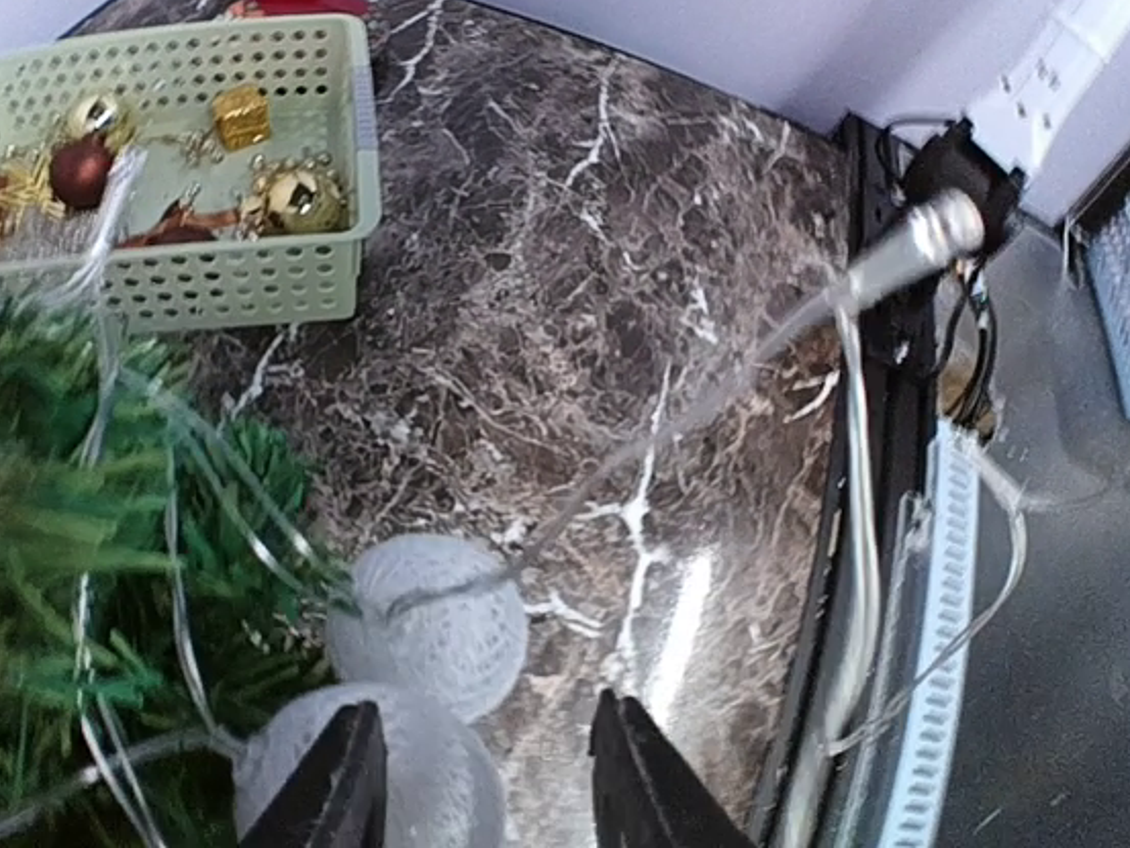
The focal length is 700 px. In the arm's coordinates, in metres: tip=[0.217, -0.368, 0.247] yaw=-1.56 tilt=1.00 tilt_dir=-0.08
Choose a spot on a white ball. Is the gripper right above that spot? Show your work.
White ball: at (456, 648)
Where the gripper would land: (472, 736)
Error right in the image ≈ 0.000 m
Error up in the image ≈ 0.021 m
Image right, in the arm's axes = (cos(yaw), sin(yaw)) = (cos(-1.56), sin(-1.56)) = (0.011, -1.000)
Image up, in the arm's axes = (-sin(yaw), cos(yaw)) = (1.000, 0.011)
Move = error right × image right + error up × image up = 0.000 × (0.011, -1.000) + 0.021 × (1.000, 0.011) = (0.021, 0.000) m
New position = tip + move = (0.217, -0.368) + (0.021, 0.000) = (0.238, -0.368) m
Length of the move = √(0.021² + 0.000²) = 0.021 m
Lined up (within 0.02 m)? 0.021 ≥ 0.02, so no
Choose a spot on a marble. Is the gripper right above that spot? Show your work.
Marble: at (601, 223)
Where the gripper would land: (472, 736)
Error right in the image ≈ 0.117 m
Error up in the image ≈ 0.328 m
Image right, in the arm's axes = (cos(yaw), sin(yaw)) = (cos(-1.56), sin(-1.56)) = (0.011, -1.000)
Image up, in the arm's axes = (-sin(yaw), cos(yaw)) = (1.000, 0.011)
Move = error right × image right + error up × image up = 0.117 × (0.011, -1.000) + 0.328 × (1.000, 0.011) = (0.329, -0.113) m
New position = tip + move = (0.217, -0.368) + (0.329, -0.113) = (0.546, -0.481) m
Length of the move = √(0.329² + (-0.113)²) = 0.348 m
Lined up (within 0.02 m)? 0.348 ≥ 0.02, so no
